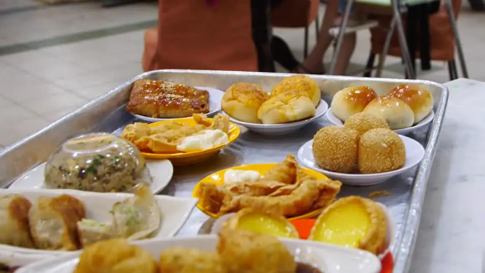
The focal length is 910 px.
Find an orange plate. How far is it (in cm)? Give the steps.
Position in the image: (261, 171)
Edges: (197, 184), (327, 177)
Span in pixels = sqrt((327 - 197)^2 + (184 - 177)^2) = 130 px
Real span: about 12.1 cm
Distance from the camera = focal length * real span / span in pixels = 910 * 12.1 / 130 = 84.7 cm
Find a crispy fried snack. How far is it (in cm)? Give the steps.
Position in the image: (271, 192)
Edges: (199, 197), (340, 187)
Span in pixels = sqrt((340 - 199)^2 + (197 - 187)^2) = 141 px
Real span: about 12.0 cm
Distance from the camera = focal length * real span / span in pixels = 910 * 12.0 / 141 = 77.4 cm
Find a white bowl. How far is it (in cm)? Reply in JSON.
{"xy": [310, 253], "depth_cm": 62.6}
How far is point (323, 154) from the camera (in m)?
0.856
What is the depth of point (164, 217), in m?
0.735
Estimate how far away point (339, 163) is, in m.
0.850
